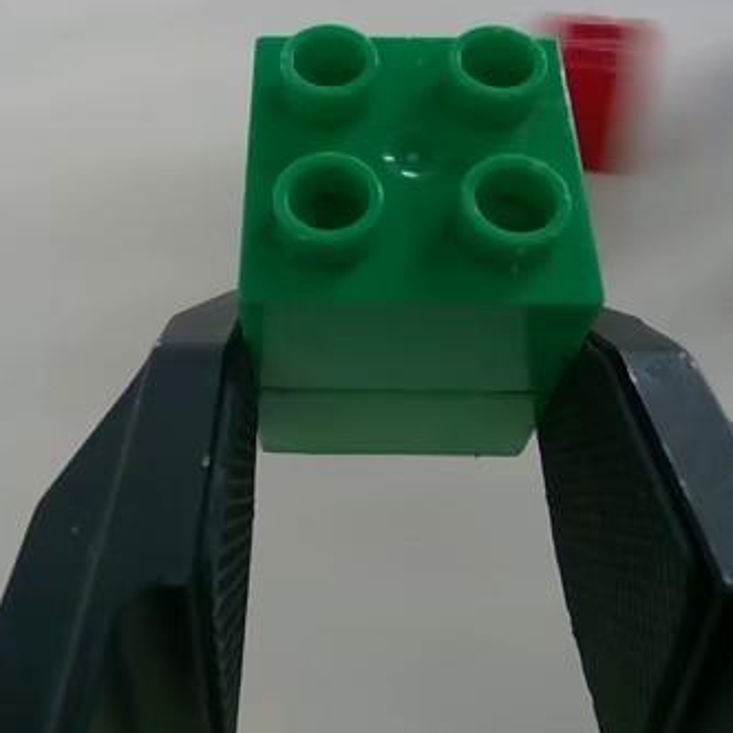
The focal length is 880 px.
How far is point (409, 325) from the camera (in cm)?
8.2
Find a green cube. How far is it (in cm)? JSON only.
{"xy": [420, 230], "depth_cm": 8.2}
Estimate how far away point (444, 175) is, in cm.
8.6
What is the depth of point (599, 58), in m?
0.263
